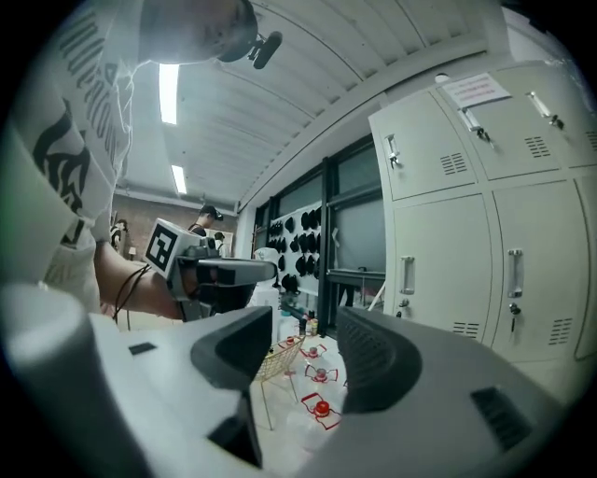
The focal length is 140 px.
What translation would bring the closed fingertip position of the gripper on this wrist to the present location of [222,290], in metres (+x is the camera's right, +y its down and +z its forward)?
(-0.116, 0.027, 0.079)

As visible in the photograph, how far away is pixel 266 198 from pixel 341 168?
2.074 metres

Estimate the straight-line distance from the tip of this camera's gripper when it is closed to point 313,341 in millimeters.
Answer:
1543

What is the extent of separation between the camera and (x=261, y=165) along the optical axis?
2.455m

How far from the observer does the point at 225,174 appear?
264.6 cm

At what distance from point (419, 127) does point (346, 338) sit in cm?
62.7

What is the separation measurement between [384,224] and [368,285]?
1.806 feet

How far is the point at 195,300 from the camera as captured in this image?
0.166m

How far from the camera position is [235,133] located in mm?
1650

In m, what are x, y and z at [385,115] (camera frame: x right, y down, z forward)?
(0.338, -0.510, 0.434)

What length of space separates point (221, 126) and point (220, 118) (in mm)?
148

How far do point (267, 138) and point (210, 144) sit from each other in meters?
0.956

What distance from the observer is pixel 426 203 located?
1.060 ft

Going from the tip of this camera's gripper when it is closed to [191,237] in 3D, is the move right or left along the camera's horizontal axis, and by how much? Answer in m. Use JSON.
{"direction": "left", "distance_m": 0.168}

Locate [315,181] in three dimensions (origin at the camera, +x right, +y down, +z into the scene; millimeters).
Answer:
(169, -866, 2126)

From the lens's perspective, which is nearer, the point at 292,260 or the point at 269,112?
the point at 269,112

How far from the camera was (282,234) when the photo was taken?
256.8 cm

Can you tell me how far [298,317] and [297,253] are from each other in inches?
36.59

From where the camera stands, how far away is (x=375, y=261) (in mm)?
1174

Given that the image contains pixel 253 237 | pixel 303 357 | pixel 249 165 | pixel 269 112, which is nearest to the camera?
pixel 303 357

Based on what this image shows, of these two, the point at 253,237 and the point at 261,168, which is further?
the point at 253,237

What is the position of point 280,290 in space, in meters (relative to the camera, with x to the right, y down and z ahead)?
(-0.430, 0.942, 2.359)

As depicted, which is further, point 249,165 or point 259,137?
point 249,165

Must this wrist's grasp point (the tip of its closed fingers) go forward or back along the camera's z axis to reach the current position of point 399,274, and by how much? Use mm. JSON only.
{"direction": "forward", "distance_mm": 253}

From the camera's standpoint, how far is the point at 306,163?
198.2cm

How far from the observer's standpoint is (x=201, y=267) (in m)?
0.164

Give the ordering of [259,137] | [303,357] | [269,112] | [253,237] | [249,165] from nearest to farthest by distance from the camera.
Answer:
[303,357] → [269,112] → [259,137] → [249,165] → [253,237]
